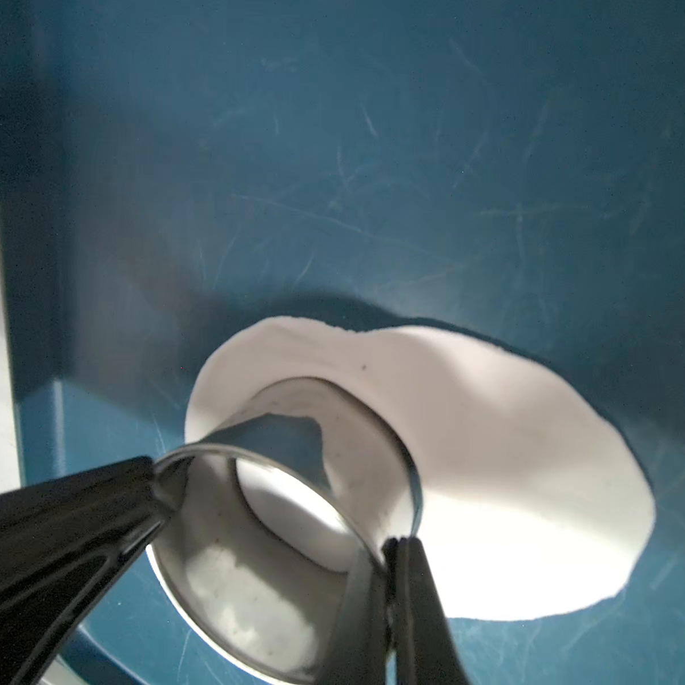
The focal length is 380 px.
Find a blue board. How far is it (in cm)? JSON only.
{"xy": [632, 189], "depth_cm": 7.1}
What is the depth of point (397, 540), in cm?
9.1
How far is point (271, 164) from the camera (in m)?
0.091
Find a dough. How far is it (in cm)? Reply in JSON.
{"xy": [537, 500], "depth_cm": 9.4}
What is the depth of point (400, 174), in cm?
8.3
